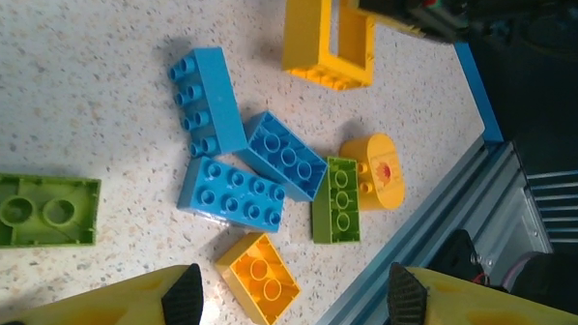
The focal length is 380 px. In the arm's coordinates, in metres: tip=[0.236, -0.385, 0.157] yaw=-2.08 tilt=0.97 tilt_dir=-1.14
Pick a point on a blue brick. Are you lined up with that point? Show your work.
Blue brick: at (218, 191)
Spot straight below the gripper: (122, 263)
Offset right in the image ≈ 0.045 m
Offset up in the image ≈ 0.041 m
Image right, in the arm's axes = (cos(yaw), sin(yaw)) = (cos(-2.08), sin(-2.08)) = (-0.487, -0.873)
Image up, in the arm's axes = (-sin(yaw), cos(yaw)) = (0.873, -0.487)
Move = offset right × image right + offset up × image up = 0.045 × (-0.487, -0.873) + 0.041 × (0.873, -0.487) = (0.014, -0.059) m
New position = tip + move = (0.236, -0.385) + (0.014, -0.059) = (0.250, -0.444) m
Distance to move = √(0.014² + (-0.059)²) = 0.061 m
Lined up (within 0.02 m)? 0.061 ≥ 0.02, so no
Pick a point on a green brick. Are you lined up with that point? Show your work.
Green brick: at (27, 210)
Spot straight below the gripper: (122, 263)
Offset right in the image ≈ -0.048 m
Offset up in the image ≈ 0.024 m
Image right, in the arm's axes = (cos(yaw), sin(yaw)) = (cos(-2.08), sin(-2.08)) = (-0.487, -0.873)
Image up, in the arm's axes = (-sin(yaw), cos(yaw)) = (0.873, -0.487)
Move = offset right × image right + offset up × image up = -0.048 × (-0.487, -0.873) + 0.024 × (0.873, -0.487) = (0.044, 0.030) m
New position = tip + move = (0.236, -0.385) + (0.044, 0.030) = (0.280, -0.355) m
Distance to move = √(0.044² + 0.030²) = 0.053 m
Lined up (within 0.02 m)? 0.053 ≥ 0.02, so no
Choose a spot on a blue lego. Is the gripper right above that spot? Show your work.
Blue lego: at (206, 99)
Spot straight below the gripper: (122, 263)
Offset right in the image ≈ 0.026 m
Offset up in the image ≈ 0.090 m
Image right, in the arm's axes = (cos(yaw), sin(yaw)) = (cos(-2.08), sin(-2.08)) = (-0.487, -0.873)
Image up, in the arm's axes = (-sin(yaw), cos(yaw)) = (0.873, -0.487)
Move = offset right × image right + offset up × image up = 0.026 × (-0.487, -0.873) + 0.090 × (0.873, -0.487) = (0.066, -0.067) m
New position = tip + move = (0.236, -0.385) + (0.066, -0.067) = (0.302, -0.452) m
Distance to move = √(0.066² + (-0.067)²) = 0.094 m
Lined up (within 0.02 m)? 0.094 ≥ 0.02, so no
